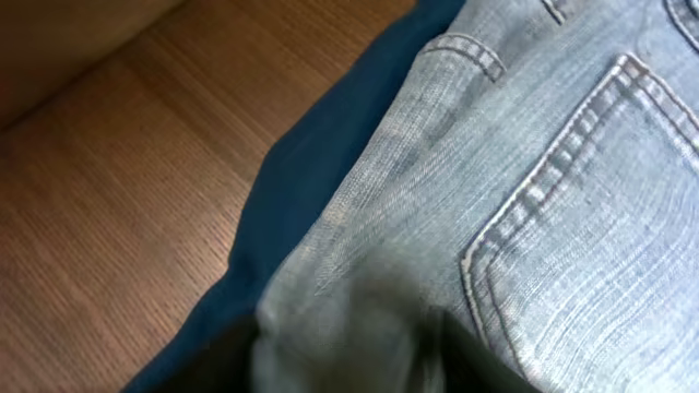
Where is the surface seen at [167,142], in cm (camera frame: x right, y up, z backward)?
(-9.2, 2.8, -17.8)

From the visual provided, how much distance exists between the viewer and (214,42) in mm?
193

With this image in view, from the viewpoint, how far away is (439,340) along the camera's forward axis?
8.2cm

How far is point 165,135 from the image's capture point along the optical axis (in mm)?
179

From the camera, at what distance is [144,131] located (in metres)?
0.179

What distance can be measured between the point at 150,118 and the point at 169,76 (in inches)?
0.99

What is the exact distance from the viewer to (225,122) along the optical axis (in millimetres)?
182

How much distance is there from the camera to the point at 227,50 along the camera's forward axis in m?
0.192

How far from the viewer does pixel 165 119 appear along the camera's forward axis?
0.595 feet

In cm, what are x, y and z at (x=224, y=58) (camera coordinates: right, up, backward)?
(-6.8, 7.5, -19.1)

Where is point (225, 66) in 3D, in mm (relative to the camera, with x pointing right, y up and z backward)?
(-67, 71, -190)

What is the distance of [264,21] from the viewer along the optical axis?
0.649 ft

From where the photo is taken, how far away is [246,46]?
7.61 inches
